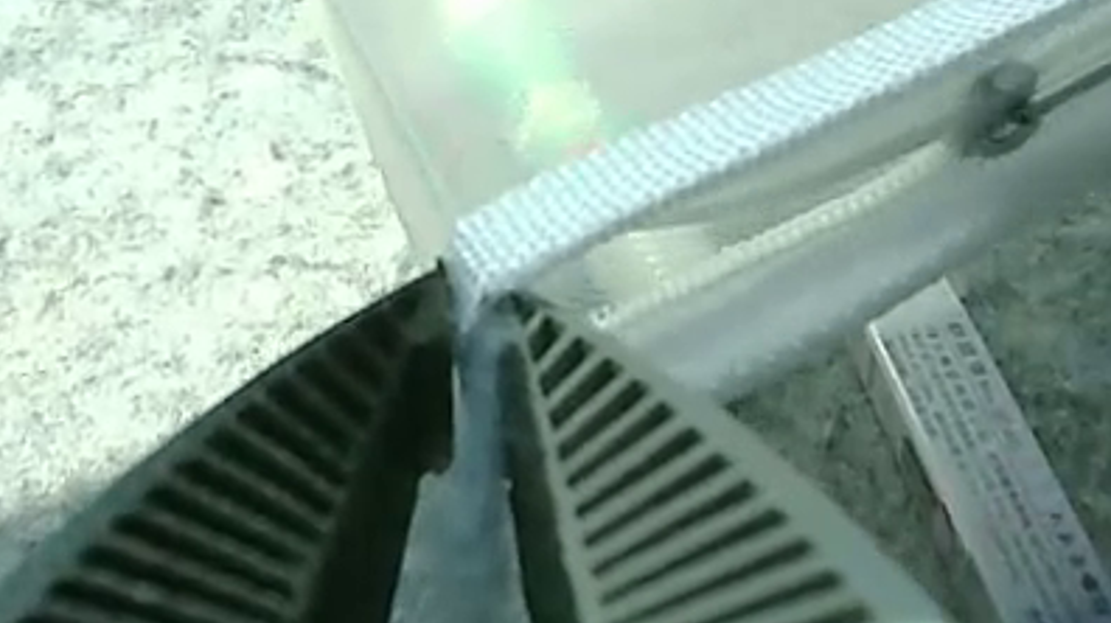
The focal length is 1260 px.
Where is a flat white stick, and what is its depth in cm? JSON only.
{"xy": [986, 478], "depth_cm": 18.9}
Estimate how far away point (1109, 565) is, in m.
0.178
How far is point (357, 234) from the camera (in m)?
0.236
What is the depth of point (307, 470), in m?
0.099
